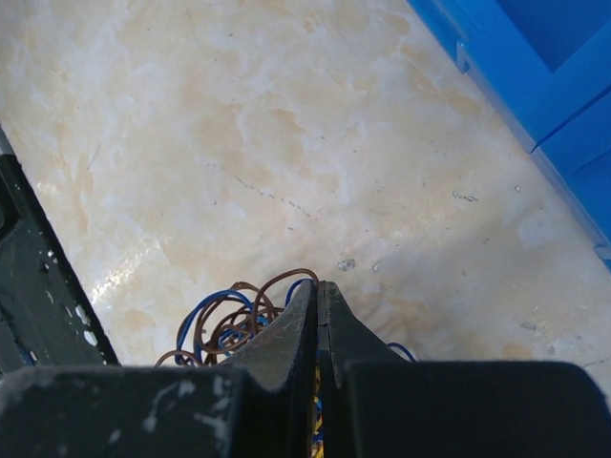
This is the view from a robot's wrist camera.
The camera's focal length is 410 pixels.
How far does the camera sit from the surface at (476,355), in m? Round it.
0.18

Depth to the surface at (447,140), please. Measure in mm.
182

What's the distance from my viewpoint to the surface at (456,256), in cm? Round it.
18

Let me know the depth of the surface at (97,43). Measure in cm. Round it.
26

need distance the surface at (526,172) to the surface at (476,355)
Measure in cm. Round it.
8

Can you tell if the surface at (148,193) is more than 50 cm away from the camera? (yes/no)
no

